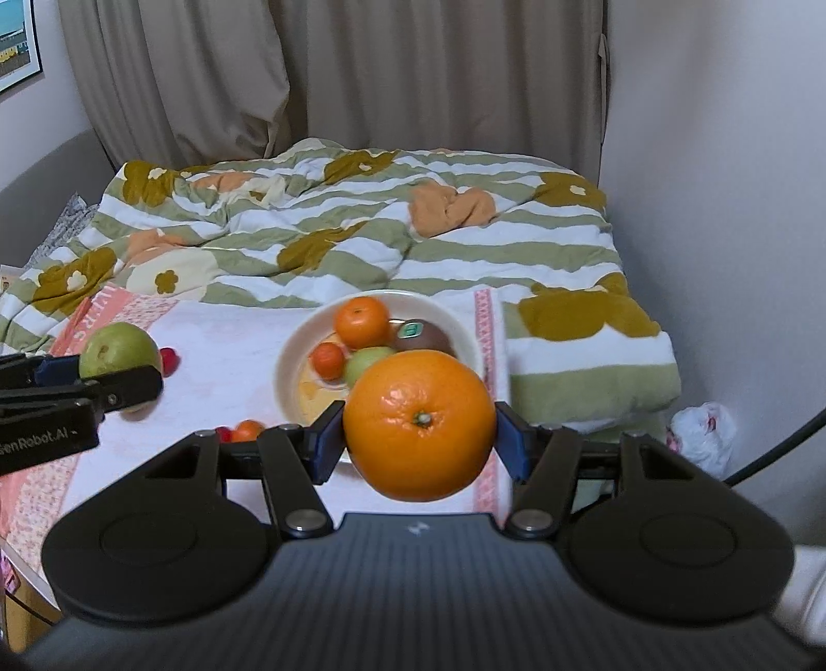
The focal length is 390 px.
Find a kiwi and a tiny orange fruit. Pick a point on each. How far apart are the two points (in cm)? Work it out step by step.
Kiwi: pixel (424, 336), depth ~ 35.4 cm
Tiny orange fruit: pixel (328, 360), depth ~ 35.9 cm
Difference in the image plane ~ 9.3 cm
Depth difference = 35.9 - 35.4 = 0.5 cm
Total distance = sqrt(difference in the image plane**2 + depth difference**2) = sqrt(9.3**2 + 0.5**2) = 9.3 cm
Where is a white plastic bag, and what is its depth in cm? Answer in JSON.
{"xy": [705, 431], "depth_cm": 54.5}
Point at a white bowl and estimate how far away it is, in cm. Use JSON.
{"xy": [289, 356], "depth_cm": 37.4}
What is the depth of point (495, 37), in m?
1.027
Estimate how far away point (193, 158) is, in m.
1.311
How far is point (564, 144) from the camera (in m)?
1.284
